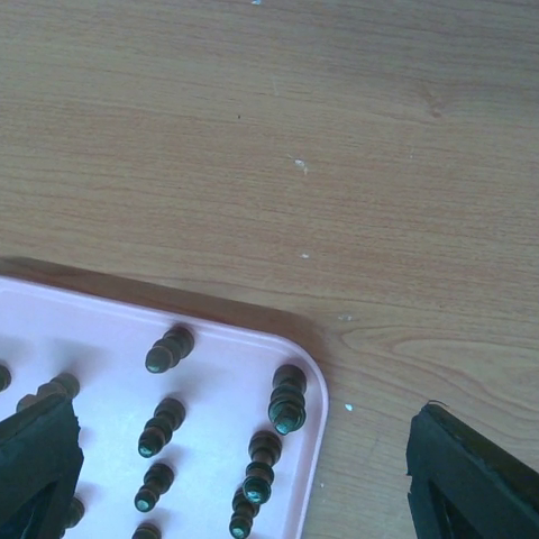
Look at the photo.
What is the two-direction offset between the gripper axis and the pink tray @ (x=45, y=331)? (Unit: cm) Go 11.7 cm to the left and 7.1 cm down.
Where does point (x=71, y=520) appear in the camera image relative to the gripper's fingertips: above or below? In the camera image, point (x=71, y=520) is below the gripper's fingertips.
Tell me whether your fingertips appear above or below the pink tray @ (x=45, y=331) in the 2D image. In the 2D image, the fingertips are below the pink tray @ (x=45, y=331).
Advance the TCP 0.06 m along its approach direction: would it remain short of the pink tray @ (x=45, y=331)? yes
